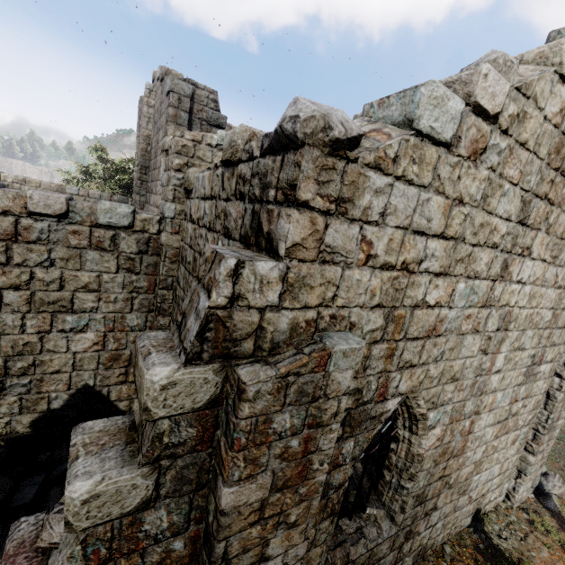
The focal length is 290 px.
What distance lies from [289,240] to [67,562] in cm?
322

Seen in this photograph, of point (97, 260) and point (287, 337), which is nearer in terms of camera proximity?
point (287, 337)

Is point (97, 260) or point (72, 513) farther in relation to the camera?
point (97, 260)

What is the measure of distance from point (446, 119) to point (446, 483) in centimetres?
709

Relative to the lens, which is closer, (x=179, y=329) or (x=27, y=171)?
(x=179, y=329)

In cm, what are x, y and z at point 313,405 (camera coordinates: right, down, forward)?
(31, 121, 283)

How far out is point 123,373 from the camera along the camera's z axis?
279 inches

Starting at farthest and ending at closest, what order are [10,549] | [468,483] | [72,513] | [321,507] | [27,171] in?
[27,171] > [468,483] > [321,507] > [10,549] > [72,513]

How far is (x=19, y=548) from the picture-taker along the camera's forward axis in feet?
8.30

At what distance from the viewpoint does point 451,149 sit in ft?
10.7

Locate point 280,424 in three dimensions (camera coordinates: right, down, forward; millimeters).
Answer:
(-21, 1313, 2659)

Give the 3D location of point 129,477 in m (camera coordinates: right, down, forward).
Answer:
(-1.27, 1.61, 2.37)

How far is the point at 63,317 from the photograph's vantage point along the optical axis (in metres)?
6.12

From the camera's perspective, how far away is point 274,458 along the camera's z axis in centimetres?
275

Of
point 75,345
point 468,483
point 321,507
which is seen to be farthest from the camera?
point 468,483

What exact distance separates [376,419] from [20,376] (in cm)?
714

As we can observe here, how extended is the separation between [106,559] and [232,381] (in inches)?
74.7

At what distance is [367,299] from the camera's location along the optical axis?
3.30m

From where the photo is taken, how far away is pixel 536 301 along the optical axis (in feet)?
19.5

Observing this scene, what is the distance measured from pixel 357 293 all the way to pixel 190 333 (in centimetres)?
180

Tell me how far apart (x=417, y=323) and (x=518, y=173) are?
2.62 m

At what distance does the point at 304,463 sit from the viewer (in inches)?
119

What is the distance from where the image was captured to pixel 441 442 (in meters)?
5.55
